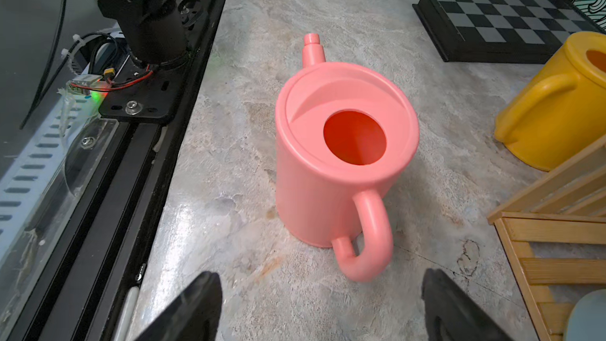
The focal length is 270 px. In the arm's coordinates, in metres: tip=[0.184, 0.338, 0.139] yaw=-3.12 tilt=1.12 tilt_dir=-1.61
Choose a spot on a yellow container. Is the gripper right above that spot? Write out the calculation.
Yellow container: at (601, 79)
Going straight down, the gripper lands at: (297, 319)
Error right in the image ≈ 0.258 m
Error up in the image ≈ 0.162 m
Image right, in the arm's axes = (cos(yaw), sin(yaw)) = (cos(-3.12), sin(-3.12)) = (-1.000, -0.022)
Image up, in the arm's axes = (-sin(yaw), cos(yaw)) = (0.022, -1.000)
Move = error right × image right + error up × image up = 0.258 × (-1.000, -0.022) + 0.162 × (0.022, -1.000) = (-0.254, -0.168) m
New position = tip + move = (0.184, 0.338) + (-0.254, -0.168) = (-0.070, 0.170) m
Length of the move = √((-0.254)² + (-0.168)²) = 0.305 m
Lined up (within 0.02 m)? 0.305 ≥ 0.02, so no
